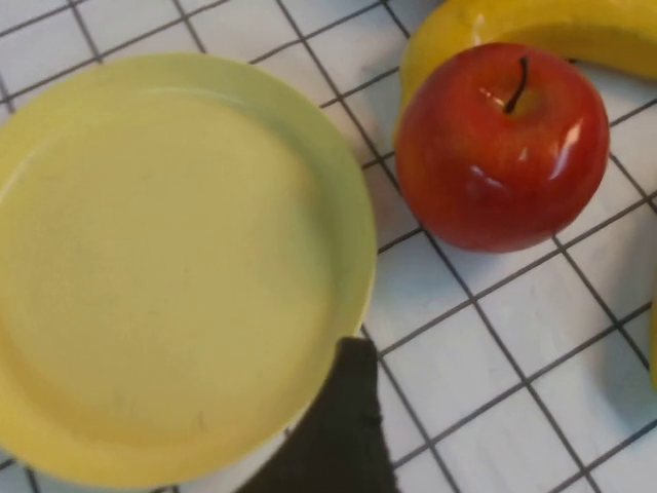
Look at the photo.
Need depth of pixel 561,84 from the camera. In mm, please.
About 232 millimetres.
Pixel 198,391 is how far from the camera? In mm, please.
Depth: 264 millimetres.
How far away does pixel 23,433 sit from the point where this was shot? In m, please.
Depth: 0.243 metres.
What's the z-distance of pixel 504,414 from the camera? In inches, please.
It's roughly 10.2 inches from the lens.
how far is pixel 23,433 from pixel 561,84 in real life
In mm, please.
About 245 millimetres apart.
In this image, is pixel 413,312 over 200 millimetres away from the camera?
Yep
